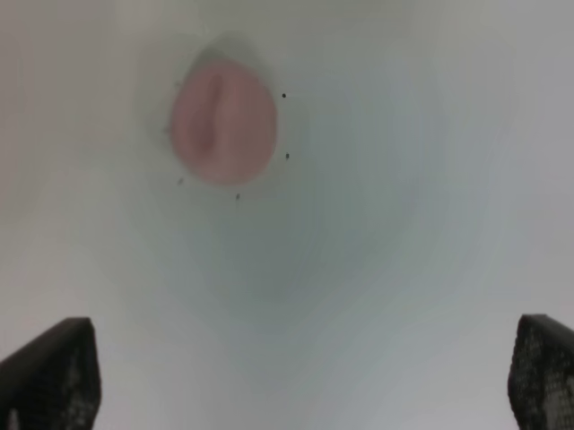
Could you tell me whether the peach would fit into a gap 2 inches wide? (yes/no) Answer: No.
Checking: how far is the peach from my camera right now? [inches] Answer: Approx. 12.6 inches.
